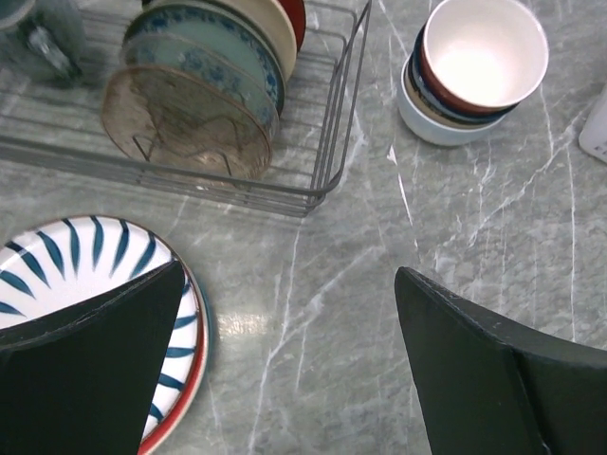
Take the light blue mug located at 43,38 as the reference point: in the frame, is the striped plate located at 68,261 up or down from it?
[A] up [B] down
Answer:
B
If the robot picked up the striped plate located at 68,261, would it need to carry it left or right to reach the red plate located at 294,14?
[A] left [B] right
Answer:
B
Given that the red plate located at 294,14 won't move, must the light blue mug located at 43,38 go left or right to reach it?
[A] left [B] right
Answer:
B
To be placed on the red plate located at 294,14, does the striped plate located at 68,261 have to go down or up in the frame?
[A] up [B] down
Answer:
A
